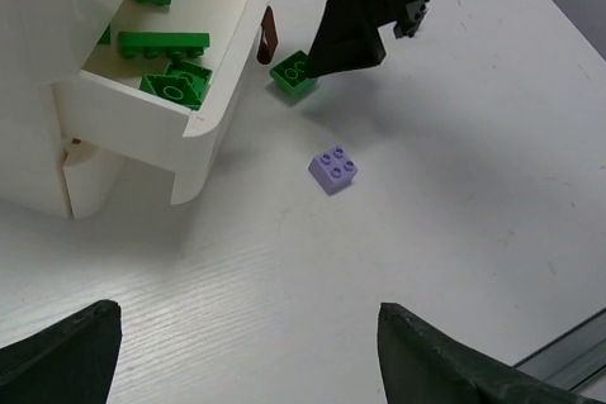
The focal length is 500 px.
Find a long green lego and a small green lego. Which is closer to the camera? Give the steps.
Long green lego: pixel (179, 46), depth: about 35.3 cm
Small green lego: pixel (289, 74), depth: about 49.4 cm
Compare the depths: 35.3 < 49.4
Closer to the camera: long green lego
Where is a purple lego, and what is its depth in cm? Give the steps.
Position in the image: (334, 170)
Endpoints: (321, 154), (346, 185)
Size in the image = sqrt((346 - 321)^2 + (185 - 154)^2) = 40 px
Actual size: about 3.7 cm
Depth = focal length * actual size / size in the image = 500 * 3.7 / 40 = 46.2 cm
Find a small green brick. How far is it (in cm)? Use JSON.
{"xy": [176, 90], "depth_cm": 31.9}
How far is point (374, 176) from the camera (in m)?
0.487
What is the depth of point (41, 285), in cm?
37.0
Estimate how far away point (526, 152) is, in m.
0.554
